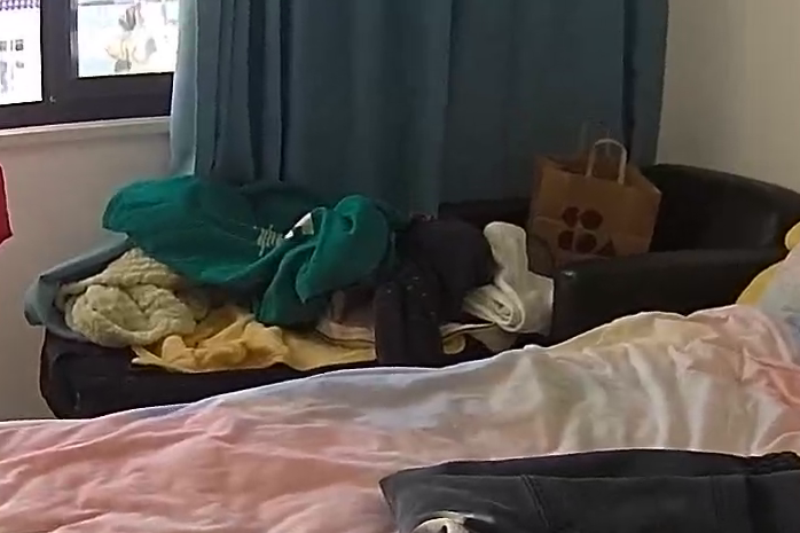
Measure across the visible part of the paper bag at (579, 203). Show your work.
True size ≈ 30.9 cm
Endpoints: (530, 212), (658, 190)
Size in the image = √((658 − 530)² + (212 − 190)²) = 130 px
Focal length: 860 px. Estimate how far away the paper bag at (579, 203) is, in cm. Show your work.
Distance from the camera = focal length × true size ÷ size in the image = 860 × 30.9 ÷ 130 = 204.4 cm
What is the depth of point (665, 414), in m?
0.883
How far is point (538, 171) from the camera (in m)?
1.958
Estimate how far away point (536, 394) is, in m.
0.894
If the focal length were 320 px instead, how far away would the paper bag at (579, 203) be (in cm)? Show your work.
Distance from the camera = focal length × true size ÷ size in the image = 320 × 30.9 ÷ 130 = 76.1 cm
